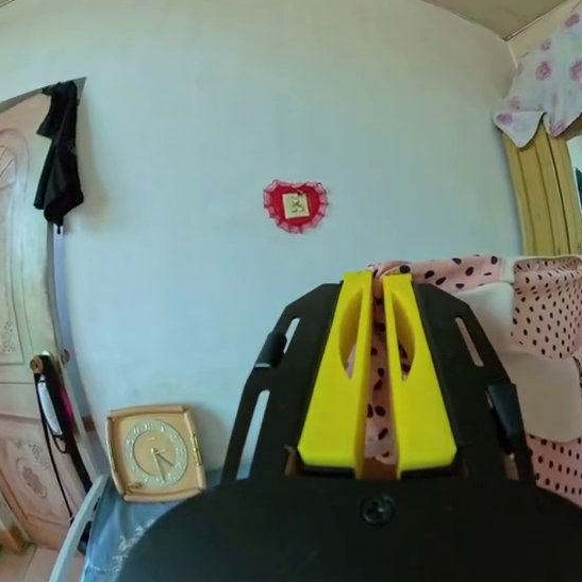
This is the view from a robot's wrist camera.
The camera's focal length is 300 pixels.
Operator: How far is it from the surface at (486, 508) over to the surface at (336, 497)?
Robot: Between the surface at (486, 508) and the surface at (336, 497), the distance is 0.030 meters.
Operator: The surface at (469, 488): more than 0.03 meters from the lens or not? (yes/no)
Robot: yes
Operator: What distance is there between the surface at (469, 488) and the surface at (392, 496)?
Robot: The real-world distance between the surface at (469, 488) and the surface at (392, 496) is approximately 0.016 meters.
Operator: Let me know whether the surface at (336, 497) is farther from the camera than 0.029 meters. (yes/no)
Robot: yes
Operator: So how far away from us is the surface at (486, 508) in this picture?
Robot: In camera coordinates, the surface at (486, 508) has a depth of 0.040 meters.
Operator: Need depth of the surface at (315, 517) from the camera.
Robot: The surface at (315, 517) is at a depth of 0.048 meters.
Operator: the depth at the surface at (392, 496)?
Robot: The camera sees the surface at (392, 496) at a depth of 0.048 meters.
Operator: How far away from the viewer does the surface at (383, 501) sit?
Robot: The surface at (383, 501) sits 0.048 meters from the camera.
